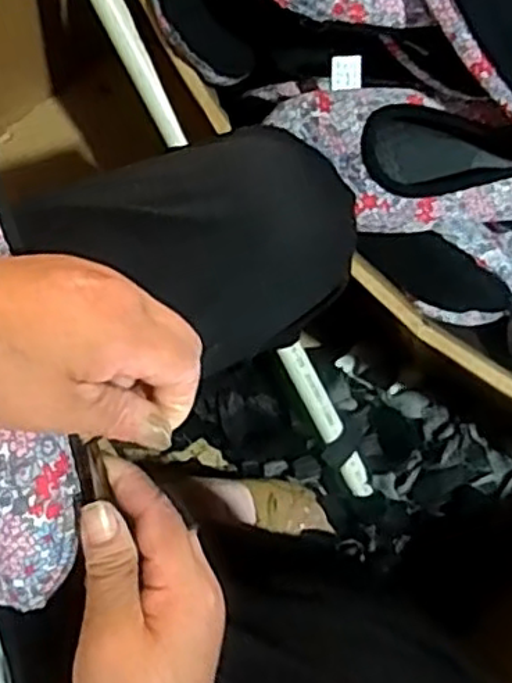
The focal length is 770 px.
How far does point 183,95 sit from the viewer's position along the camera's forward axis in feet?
2.004

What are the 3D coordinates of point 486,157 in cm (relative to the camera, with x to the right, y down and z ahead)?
(16.2, -13.2, 55.6)

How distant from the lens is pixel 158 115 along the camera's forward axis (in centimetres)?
64.5

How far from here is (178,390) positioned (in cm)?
33.2

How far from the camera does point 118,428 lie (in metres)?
0.324

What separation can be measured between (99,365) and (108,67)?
623mm

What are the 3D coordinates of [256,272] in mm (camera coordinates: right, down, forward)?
(-1, -39, 423)

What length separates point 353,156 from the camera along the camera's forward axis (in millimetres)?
535

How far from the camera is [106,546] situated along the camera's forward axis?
0.337 metres

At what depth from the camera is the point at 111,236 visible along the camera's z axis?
1.282 feet

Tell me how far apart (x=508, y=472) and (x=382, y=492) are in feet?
0.394

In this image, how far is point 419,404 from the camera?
791 millimetres

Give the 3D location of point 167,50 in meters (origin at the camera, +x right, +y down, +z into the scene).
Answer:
(-0.070, -0.228, 0.587)

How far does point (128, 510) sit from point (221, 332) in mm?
117

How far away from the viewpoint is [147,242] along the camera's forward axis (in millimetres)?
391
